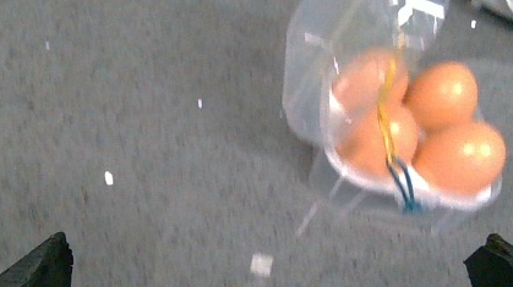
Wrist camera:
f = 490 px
In the left-right direction, how far is the egg at 462,158 from the fingers? Answer in inches. Tell me briefly. Answer: Just about 4.4 inches to the right.
Forward gap along the tool axis between gripper tips and the egg at 462,158? Answer in inches. Tell me briefly. Answer: Approx. 5.2 inches.
